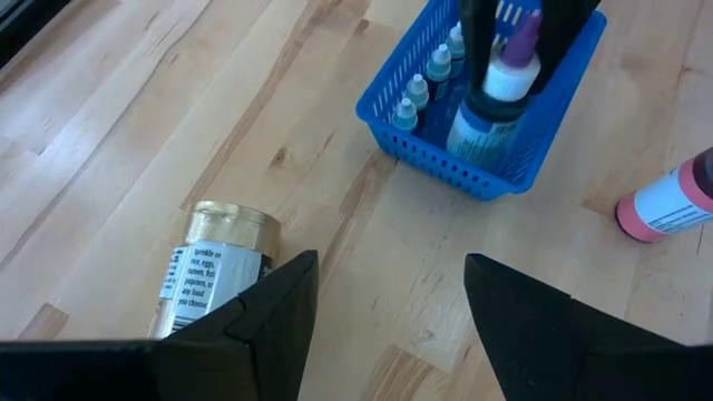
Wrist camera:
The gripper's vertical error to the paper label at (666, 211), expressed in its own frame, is 2.0 cm down.
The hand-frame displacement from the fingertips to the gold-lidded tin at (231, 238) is 8.1 cm to the left, 3.1 cm down and 8.3 cm forward.
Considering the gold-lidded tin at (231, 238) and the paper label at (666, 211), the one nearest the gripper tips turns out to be the gold-lidded tin.
